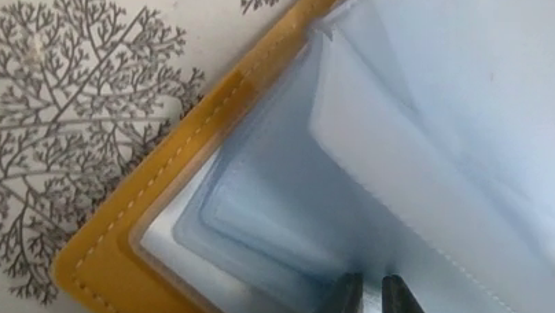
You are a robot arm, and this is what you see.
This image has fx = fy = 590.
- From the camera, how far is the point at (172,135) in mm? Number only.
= 133
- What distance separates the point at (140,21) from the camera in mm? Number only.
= 134
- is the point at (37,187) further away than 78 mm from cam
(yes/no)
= Yes.
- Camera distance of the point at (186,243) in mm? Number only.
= 135
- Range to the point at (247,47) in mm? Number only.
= 143
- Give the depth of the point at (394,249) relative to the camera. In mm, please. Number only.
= 143
